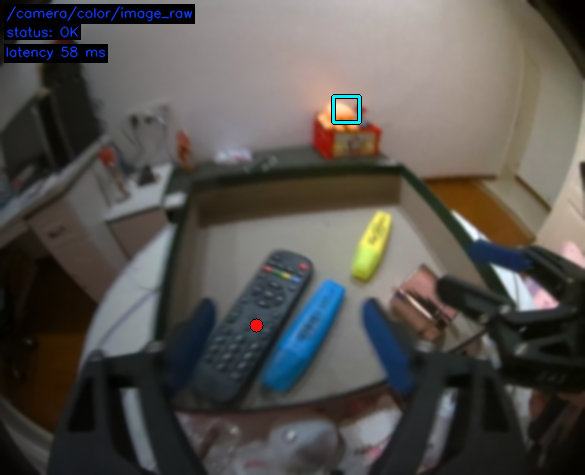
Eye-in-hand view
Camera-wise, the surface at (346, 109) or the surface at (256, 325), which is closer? surface at (256, 325)
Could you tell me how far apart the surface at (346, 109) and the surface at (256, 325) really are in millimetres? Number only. 1069
